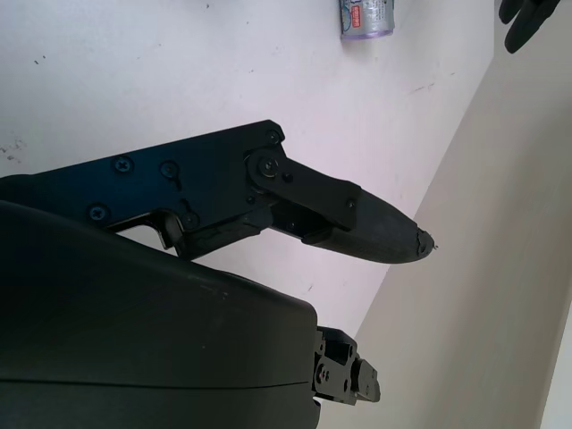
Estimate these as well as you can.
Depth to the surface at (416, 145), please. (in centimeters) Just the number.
54.8
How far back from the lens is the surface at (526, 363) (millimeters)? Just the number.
544
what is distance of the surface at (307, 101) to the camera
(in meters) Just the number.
0.330
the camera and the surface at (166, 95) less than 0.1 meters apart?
Nope.
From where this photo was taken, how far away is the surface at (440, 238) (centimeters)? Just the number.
62.6
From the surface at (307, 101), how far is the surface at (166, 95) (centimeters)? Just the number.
14.5
